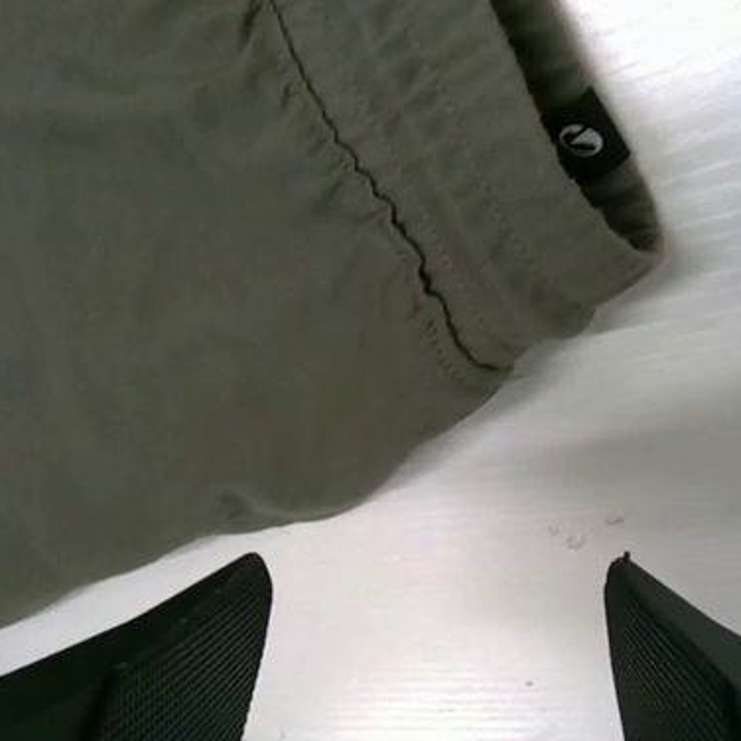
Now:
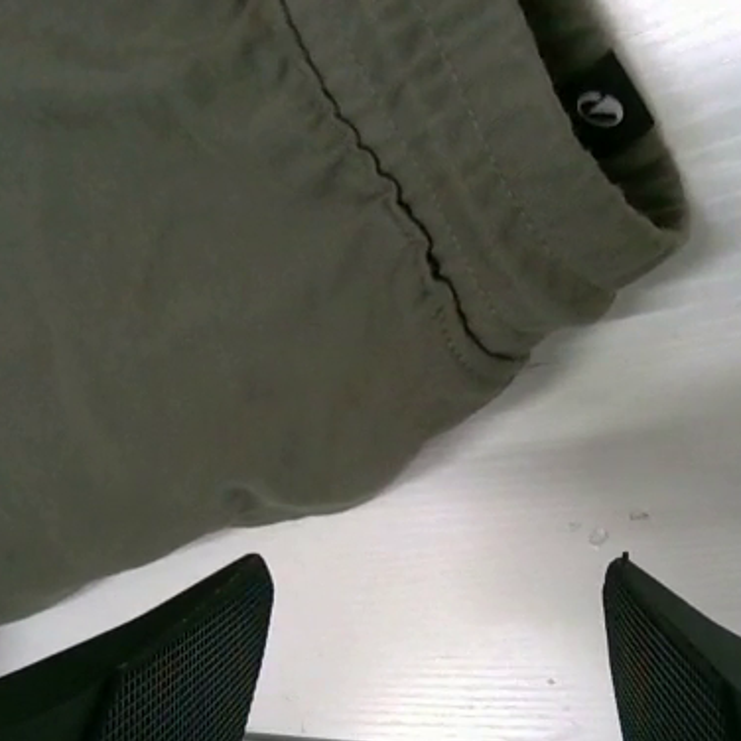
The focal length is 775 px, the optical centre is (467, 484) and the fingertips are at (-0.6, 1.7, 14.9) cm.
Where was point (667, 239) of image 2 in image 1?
[642, 260]
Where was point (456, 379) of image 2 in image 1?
[445, 388]
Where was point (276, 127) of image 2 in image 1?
[278, 150]
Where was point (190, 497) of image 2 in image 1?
[180, 503]
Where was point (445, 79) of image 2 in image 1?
[440, 110]
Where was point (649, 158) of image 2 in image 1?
[625, 186]
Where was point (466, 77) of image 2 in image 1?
[459, 109]
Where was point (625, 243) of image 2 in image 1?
[605, 263]
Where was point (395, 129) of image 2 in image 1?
[391, 154]
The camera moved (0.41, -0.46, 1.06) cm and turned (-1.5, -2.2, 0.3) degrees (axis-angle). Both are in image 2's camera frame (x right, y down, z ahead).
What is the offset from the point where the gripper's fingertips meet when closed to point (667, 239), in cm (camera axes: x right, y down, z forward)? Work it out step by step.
Same point in image 1: (642, 260)
Lens distortion: small
Corrected for the turn = (642, 260) rotated by (1.5, 2.2, -0.3) degrees = (674, 235)
Shift in x = 674 - 667 = 7 px, too small to triangulate
Estimated depth ~ 15.2 cm
Right of the camera = (x - centre x) * depth / focal length = (667 - 467) * 15.2 / 775 = 3.9 cm
Down from the camera = (y - centre y) * depth / focal length = (239 - 484) * 15.2 / 775 = -4.8 cm
From the fingertips = (right, down, depth) - fingertips = (3.9, -4.8, 15.2) - (-0.6, 1.7, 14.9) = (4.5, -6.5, 0.3) cm
Would closing now pinch that exact spot? no
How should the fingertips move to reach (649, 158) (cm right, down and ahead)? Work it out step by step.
Same point in image 1: (625, 186)
Lens distortion: small
Corrected for the turn = (625, 186) rotated by (1.5, 2.2, -0.3) degrees = (656, 159)
Shift in x = 656 - 649 = 7 px, too small to triangulate
Estimated depth ~ 16.3 cm
Right of the camera = (x - centre x) * depth / focal length = (649 - 467) * 16.3 / 775 = 3.8 cm
Down from the camera = (y - centre y) * depth / focal length = (158 - 484) * 16.3 / 775 = -6.9 cm
From the fingertips = (right, down, depth) - fingertips = (3.8, -6.9, 16.3) - (-0.6, 1.7, 14.9) = (4.4, -8.6, 1.4) cm
Would closing now pinch that exact spot? no
